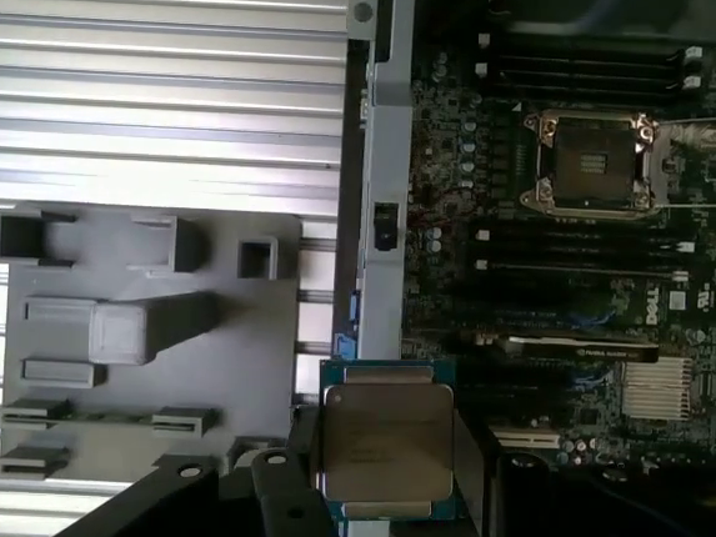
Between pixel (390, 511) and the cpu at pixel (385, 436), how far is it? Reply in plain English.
The distance is about 2.5 cm.
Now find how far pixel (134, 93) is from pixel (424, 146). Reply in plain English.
Around 22.5 cm, point to point.
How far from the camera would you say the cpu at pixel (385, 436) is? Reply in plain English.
Its depth is about 15.9 cm.
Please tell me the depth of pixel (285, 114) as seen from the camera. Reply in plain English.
It's 37.7 cm away.
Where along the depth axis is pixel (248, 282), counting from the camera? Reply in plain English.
Pixel (248, 282) sits about 37.1 cm away.
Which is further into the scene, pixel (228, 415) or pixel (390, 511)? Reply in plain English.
Pixel (228, 415), I'd say.
